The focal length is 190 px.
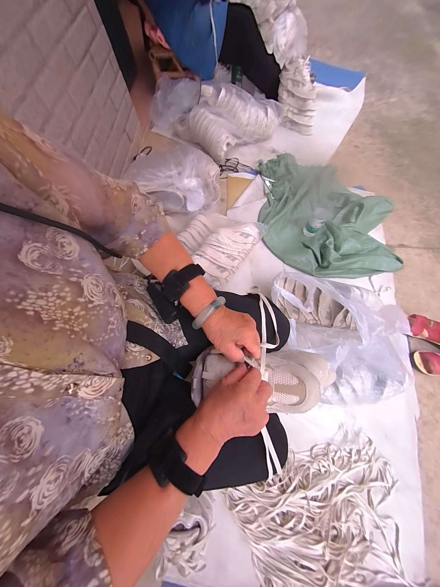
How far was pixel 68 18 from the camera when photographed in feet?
2.04

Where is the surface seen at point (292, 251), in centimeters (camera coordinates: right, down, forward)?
(32.9, -19.2, 86.9)

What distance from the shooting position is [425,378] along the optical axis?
0.73m

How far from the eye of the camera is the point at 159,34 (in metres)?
0.98

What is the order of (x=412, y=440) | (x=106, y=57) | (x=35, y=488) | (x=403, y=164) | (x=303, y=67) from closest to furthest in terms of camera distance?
1. (x=35, y=488)
2. (x=412, y=440)
3. (x=106, y=57)
4. (x=303, y=67)
5. (x=403, y=164)

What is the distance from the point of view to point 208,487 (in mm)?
318

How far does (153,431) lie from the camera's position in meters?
0.26

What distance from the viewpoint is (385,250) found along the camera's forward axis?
0.87 meters

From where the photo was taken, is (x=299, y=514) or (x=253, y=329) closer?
(x=253, y=329)

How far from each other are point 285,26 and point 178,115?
84.2 cm

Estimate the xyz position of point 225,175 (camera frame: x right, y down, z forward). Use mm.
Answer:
(31, -642, 1039)

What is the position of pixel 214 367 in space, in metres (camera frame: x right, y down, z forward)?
(-0.009, 0.125, 0.325)

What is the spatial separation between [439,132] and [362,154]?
1.974 feet

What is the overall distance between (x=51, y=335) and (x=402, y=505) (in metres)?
1.08

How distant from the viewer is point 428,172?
3.581 feet

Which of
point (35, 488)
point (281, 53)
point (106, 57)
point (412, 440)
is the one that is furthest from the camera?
point (281, 53)

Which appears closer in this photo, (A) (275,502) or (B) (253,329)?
(B) (253,329)

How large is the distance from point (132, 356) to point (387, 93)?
2235 millimetres

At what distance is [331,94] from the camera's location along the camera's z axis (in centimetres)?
120.8

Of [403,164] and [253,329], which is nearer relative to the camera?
[253,329]

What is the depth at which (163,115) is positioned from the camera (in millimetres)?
1131

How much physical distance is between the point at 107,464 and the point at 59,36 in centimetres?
113.0

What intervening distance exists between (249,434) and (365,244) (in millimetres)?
958
